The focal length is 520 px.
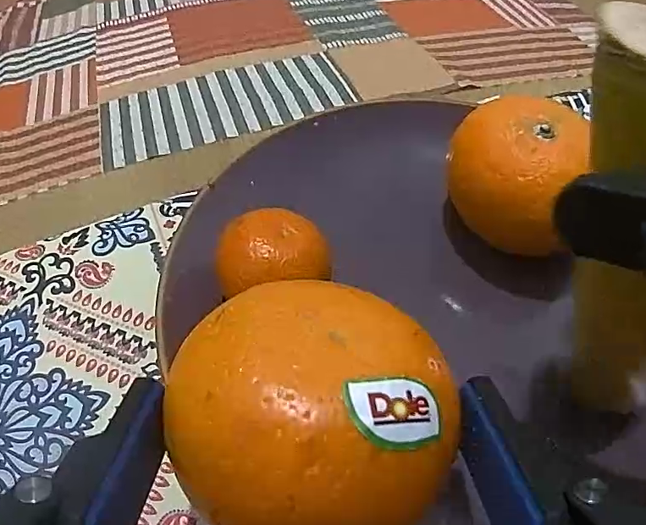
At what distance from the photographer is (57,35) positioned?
0.672 m

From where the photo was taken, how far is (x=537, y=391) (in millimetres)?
158

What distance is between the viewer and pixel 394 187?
20.8 centimetres

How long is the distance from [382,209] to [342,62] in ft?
1.522

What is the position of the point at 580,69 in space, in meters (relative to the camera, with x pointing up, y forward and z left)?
(0.271, 0.634, -0.364)

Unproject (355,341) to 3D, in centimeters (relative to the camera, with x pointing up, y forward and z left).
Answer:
(-1.5, 10.1, -0.6)

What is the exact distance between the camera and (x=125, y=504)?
8.2cm

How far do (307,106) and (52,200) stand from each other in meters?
0.290

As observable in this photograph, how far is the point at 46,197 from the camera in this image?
1.557 feet

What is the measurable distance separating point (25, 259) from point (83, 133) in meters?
0.385

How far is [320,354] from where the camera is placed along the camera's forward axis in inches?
3.81

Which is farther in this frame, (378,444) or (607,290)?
(607,290)

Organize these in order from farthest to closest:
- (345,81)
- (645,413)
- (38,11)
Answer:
1. (38,11)
2. (345,81)
3. (645,413)

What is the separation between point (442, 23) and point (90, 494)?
0.751 meters

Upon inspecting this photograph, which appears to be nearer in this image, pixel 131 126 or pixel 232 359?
pixel 232 359

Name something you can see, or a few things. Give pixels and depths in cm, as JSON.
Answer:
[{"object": "purple plate", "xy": [383, 179], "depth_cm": 20.9}]

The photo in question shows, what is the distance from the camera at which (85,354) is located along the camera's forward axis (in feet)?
0.582

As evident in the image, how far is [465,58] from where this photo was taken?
0.625 meters
